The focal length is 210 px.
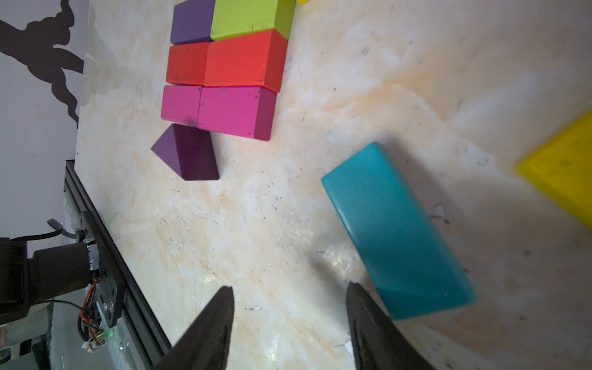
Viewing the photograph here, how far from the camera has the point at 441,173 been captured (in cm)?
8.3

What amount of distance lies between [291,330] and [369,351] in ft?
0.199

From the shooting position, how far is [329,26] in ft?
0.369

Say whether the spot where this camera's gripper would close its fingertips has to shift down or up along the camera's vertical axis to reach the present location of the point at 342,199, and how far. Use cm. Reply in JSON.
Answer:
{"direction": "up", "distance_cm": 4.2}

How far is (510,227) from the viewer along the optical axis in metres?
0.072

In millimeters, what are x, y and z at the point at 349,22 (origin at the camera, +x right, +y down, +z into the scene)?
(31, -74, 106)

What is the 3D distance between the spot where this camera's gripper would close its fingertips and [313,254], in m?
0.028

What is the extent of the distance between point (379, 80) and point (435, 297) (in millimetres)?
86

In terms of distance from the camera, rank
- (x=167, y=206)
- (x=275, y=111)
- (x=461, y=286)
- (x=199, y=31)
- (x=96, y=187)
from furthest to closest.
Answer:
1. (x=96, y=187)
2. (x=167, y=206)
3. (x=199, y=31)
4. (x=275, y=111)
5. (x=461, y=286)

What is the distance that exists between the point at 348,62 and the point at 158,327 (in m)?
0.293

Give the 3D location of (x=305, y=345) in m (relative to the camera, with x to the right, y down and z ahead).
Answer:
(0.010, 0.091, 0.120)

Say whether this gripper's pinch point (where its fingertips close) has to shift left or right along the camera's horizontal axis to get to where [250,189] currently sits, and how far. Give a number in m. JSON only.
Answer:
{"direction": "left", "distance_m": 0.027}

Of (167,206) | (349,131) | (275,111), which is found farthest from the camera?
(167,206)

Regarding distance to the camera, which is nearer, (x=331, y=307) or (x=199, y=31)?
(x=331, y=307)

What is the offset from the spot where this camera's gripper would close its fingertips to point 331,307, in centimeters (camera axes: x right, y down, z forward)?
(2.2, 1.5, 1.6)

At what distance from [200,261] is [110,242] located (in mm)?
232

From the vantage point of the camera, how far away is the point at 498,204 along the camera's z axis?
74 mm

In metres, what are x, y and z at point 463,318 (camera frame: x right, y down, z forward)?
(0.068, 0.051, 0.080)

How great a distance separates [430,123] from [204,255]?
0.587 feet

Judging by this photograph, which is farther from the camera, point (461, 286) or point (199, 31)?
point (199, 31)

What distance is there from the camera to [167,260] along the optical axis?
0.213 metres

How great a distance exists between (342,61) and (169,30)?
7.90 inches

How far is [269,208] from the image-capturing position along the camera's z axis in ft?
0.447

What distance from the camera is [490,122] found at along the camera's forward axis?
75 millimetres

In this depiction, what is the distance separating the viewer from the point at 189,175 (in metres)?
0.146

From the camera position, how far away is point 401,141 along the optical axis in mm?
92

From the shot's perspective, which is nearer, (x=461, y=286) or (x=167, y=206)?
(x=461, y=286)
